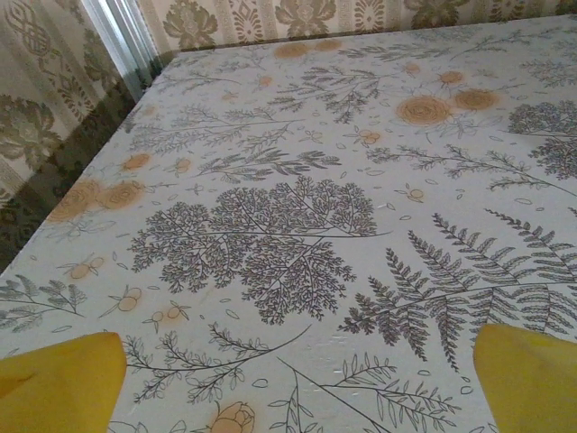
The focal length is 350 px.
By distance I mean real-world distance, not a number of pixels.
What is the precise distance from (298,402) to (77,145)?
360 mm

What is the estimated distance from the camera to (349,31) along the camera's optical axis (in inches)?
15.93

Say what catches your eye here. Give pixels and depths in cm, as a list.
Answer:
- tabletop [270, 234]: 21.7 cm

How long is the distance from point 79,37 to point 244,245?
1.103 ft

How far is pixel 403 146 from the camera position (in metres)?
0.251

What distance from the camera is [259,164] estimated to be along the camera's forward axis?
0.264 m

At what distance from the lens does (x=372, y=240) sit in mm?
201

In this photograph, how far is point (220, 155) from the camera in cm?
28.0

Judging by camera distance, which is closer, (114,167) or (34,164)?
(114,167)

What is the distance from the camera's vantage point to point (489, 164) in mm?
226

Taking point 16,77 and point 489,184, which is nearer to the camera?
point 489,184

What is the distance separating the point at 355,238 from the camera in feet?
0.669

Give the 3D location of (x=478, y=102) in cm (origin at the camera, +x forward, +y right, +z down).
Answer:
(27.1, 14.5, -8.9)

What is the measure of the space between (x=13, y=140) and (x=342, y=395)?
13.46 inches

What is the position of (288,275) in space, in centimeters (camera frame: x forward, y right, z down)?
(19.5, -0.2, 3.2)

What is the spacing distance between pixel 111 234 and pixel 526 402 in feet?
0.794

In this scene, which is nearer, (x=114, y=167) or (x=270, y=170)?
(x=270, y=170)

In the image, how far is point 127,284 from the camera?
0.209 m
